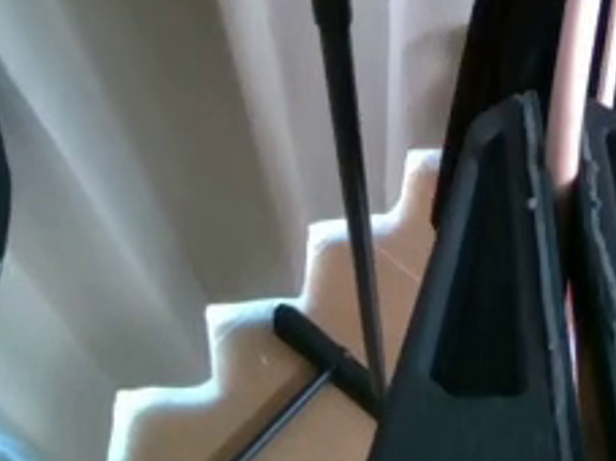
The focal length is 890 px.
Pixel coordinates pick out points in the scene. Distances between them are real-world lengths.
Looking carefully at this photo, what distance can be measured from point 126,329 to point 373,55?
43.1 centimetres

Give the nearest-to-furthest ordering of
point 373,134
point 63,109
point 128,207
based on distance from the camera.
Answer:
1. point 63,109
2. point 128,207
3. point 373,134

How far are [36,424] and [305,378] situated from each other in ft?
1.217

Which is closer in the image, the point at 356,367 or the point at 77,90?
the point at 77,90

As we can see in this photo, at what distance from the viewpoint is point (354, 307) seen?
4.383ft

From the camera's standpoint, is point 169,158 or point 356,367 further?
point 356,367

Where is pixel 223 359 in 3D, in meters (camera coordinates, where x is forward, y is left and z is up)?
(1.318, 0.111, -0.180)

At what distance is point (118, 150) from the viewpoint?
0.913 metres

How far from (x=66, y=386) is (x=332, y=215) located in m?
0.453

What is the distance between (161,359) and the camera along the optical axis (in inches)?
46.52

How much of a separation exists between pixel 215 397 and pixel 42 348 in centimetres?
32.6

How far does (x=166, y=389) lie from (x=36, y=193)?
1.703 ft

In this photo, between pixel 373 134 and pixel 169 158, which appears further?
pixel 373 134

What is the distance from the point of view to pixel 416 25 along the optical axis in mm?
1176

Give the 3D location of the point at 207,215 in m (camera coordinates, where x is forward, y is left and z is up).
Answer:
(1.108, 0.114, 0.020)

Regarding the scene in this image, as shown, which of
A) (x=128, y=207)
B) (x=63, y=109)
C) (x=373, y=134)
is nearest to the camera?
(x=63, y=109)

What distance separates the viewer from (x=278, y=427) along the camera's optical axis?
1.238 meters

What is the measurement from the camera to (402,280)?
4.442ft

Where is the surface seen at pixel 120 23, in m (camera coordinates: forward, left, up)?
(0.832, 0.163, 0.187)

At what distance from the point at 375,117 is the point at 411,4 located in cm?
16.2

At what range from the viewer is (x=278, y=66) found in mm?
1071

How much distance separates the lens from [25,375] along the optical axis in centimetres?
99.5

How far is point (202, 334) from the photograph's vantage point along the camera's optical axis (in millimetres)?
1238
